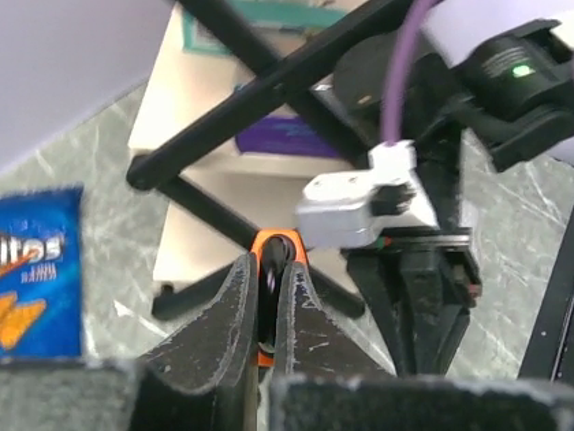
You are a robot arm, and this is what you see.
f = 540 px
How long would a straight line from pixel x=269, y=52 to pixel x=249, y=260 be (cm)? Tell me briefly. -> The direct distance between pixel x=269, y=52 and pixel x=249, y=260 works out to 27 centimetres.
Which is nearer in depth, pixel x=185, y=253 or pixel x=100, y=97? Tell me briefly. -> Of pixel x=185, y=253 and pixel x=100, y=97, the shallower in depth is pixel x=185, y=253.
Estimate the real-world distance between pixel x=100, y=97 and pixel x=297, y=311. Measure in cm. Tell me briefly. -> Measured in 3D, the distance from pixel x=100, y=97 to pixel x=297, y=311 is 84 centimetres.
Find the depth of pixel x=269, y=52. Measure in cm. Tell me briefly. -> Pixel x=269, y=52 has a depth from the camera of 38 centimetres.
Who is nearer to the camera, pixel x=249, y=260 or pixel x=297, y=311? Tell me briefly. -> For pixel x=249, y=260 versus pixel x=297, y=311, closer to the camera is pixel x=297, y=311.
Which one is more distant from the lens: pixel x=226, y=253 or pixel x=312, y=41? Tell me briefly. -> In this photo, of pixel x=226, y=253 and pixel x=312, y=41, the more distant one is pixel x=226, y=253.
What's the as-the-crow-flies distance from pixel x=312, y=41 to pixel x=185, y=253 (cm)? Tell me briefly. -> The 3D distance between pixel x=312, y=41 and pixel x=185, y=253 comes to 34 centimetres.
